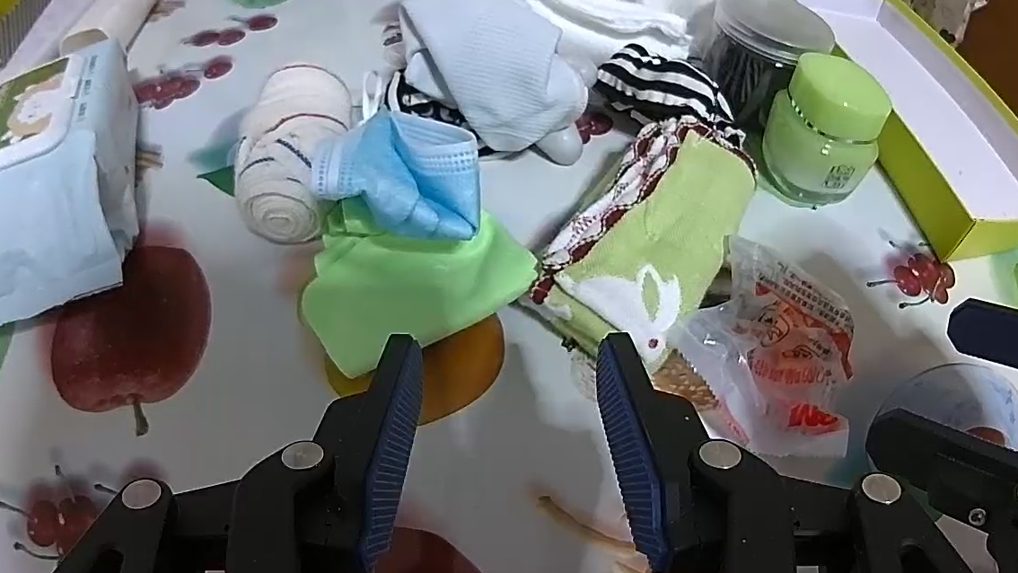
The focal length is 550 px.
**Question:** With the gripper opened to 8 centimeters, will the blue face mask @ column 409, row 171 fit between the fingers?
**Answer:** Yes.

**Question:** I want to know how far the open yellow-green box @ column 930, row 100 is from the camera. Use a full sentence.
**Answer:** Along the camera's viewing axis, the open yellow-green box @ column 930, row 100 is 32.8 centimeters out.

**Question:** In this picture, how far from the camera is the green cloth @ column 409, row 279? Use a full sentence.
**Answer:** The green cloth @ column 409, row 279 is at a depth of 19.7 centimeters.

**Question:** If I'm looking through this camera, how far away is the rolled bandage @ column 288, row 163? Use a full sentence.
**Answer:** The rolled bandage @ column 288, row 163 is at a depth of 19.2 centimeters.

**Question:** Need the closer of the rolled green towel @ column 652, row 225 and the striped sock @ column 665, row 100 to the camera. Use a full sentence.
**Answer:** The rolled green towel @ column 652, row 225 and the striped sock @ column 665, row 100 differ in depth, and the closer of them is the rolled green towel.

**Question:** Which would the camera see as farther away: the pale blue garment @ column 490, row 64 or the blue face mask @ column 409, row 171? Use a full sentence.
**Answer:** Seen from the camera, of the pale blue garment @ column 490, row 64 and the blue face mask @ column 409, row 171 the further one is the pale blue garment.

